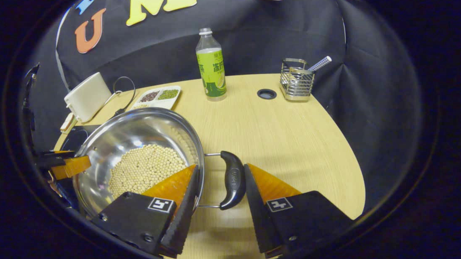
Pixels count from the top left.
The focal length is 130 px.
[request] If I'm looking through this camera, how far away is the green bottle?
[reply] 29.8 centimetres
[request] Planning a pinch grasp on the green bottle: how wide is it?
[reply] 6.0 centimetres
